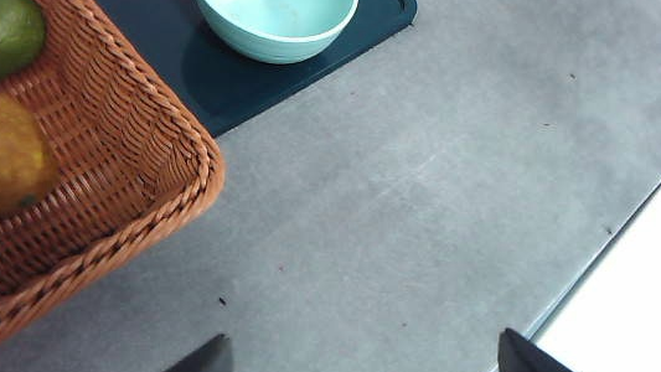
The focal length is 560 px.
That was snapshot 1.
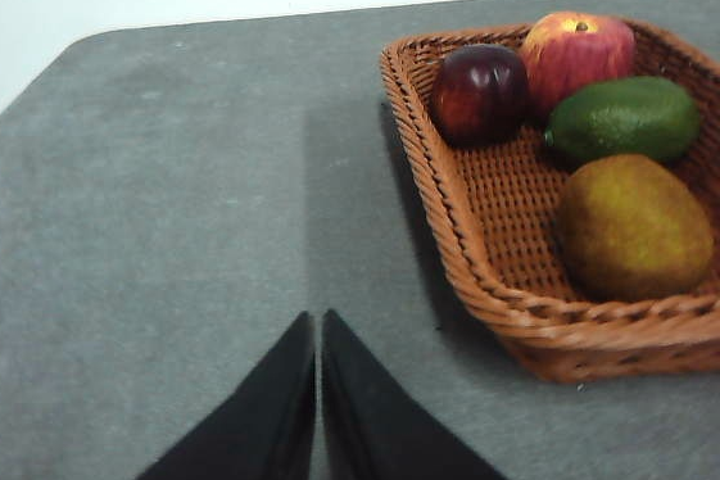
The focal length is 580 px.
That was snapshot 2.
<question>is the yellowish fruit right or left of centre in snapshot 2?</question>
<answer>right</answer>
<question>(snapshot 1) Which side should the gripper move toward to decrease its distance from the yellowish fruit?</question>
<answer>left</answer>
